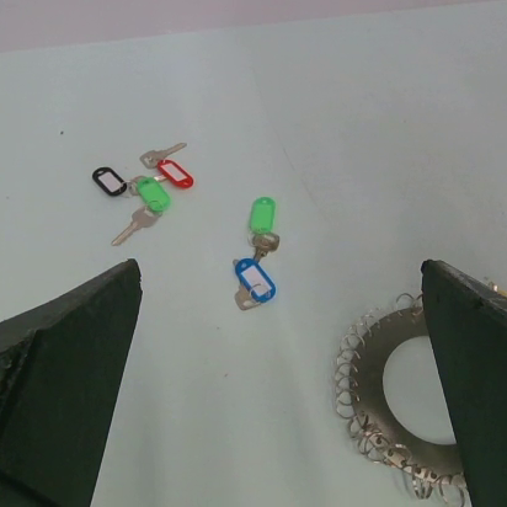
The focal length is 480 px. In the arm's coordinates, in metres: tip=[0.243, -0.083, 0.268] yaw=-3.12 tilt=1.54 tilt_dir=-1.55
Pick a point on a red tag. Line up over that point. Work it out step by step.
Red tag: at (170, 169)
Spot straight below the gripper: (270, 453)
Error right in the picture ≈ -0.112 m
Error up in the picture ≈ 0.275 m
Picture right, in the arm's axes = (cos(yaw), sin(yaw)) = (cos(-3.12), sin(-3.12)) = (-1.000, -0.022)
Picture up, in the arm's axes = (-sin(yaw), cos(yaw)) = (0.022, -1.000)
Move = error right · picture right + error up · picture up = -0.112 · (-1.000, -0.022) + 0.275 · (0.022, -1.000) = (0.118, -0.273) m
New position = tip + move = (0.243, -0.083) + (0.118, -0.273) = (0.361, -0.356) m
Distance to move = √(0.118² + (-0.273)²) = 0.297 m
Already lined up (within 0.02 m)? 0.297 ≥ 0.02, so no
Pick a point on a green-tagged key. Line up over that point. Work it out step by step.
Green-tagged key: at (262, 212)
Spot straight below the gripper: (270, 453)
Error right in the picture ≈ -0.011 m
Error up in the picture ≈ 0.222 m
Picture right, in the arm's axes = (cos(yaw), sin(yaw)) = (cos(-3.12), sin(-3.12)) = (-1.000, -0.022)
Picture up, in the arm's axes = (-sin(yaw), cos(yaw)) = (0.022, -1.000)
Move = error right · picture right + error up · picture up = -0.011 · (-1.000, -0.022) + 0.222 · (0.022, -1.000) = (0.016, -0.222) m
New position = tip + move = (0.243, -0.083) + (0.016, -0.222) = (0.259, -0.305) m
Distance to move = √(0.016² + (-0.222)²) = 0.223 m
Already lined up (within 0.02 m)? 0.223 ≥ 0.02, so no
